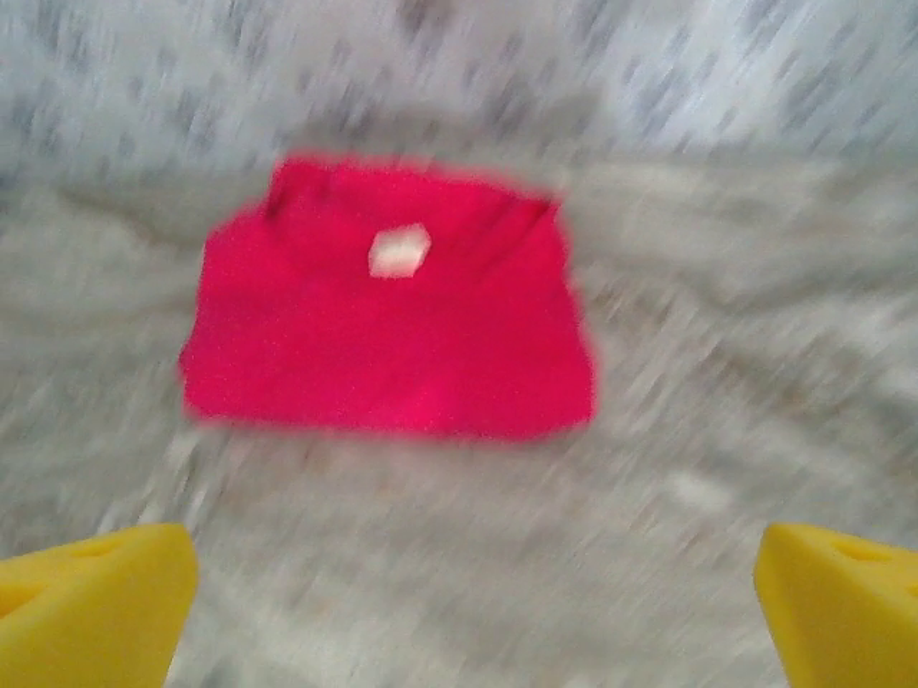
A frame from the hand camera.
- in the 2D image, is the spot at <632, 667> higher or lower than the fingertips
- The spot at <632, 667> is lower in the 2D image.
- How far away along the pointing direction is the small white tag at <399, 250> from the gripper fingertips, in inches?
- It's 9.8 in.
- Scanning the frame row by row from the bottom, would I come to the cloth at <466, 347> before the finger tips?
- No.
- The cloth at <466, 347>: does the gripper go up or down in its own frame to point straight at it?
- Go down.
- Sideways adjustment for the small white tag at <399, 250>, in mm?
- 43 mm left, approximately.
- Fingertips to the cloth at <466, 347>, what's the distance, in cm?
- Approximately 20.8 cm.
